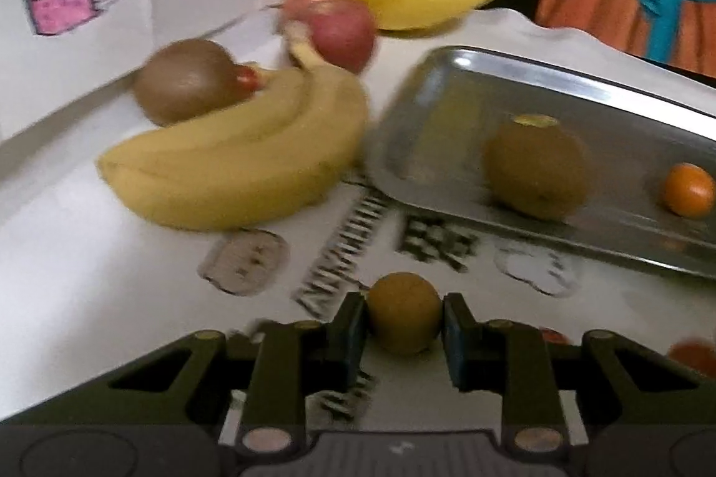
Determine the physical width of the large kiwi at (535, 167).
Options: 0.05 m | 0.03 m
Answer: 0.05 m
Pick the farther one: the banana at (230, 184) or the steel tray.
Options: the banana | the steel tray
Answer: the steel tray
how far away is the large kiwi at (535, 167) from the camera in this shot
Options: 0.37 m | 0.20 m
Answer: 0.20 m
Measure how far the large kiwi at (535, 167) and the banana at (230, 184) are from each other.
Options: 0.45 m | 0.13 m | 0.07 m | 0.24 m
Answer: 0.13 m
